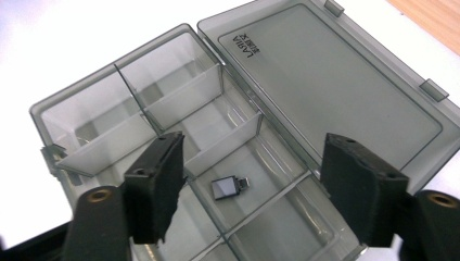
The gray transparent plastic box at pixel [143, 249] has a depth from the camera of 0.164 metres.
